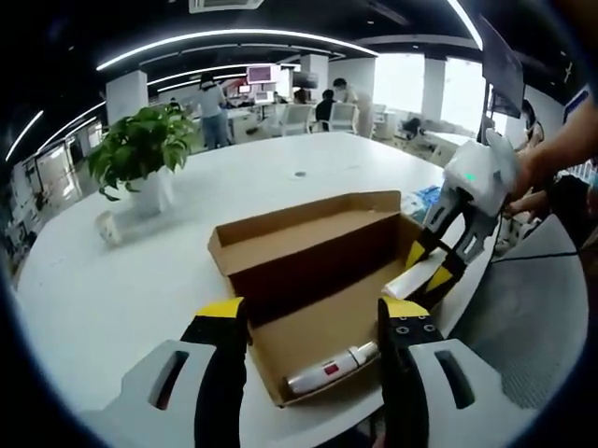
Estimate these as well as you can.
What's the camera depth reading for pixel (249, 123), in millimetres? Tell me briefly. Its depth is about 2886 mm.
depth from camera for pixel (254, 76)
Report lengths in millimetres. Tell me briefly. 2640 mm or so.
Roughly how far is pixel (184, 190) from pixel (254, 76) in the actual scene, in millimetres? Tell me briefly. It comes to 3120 mm.
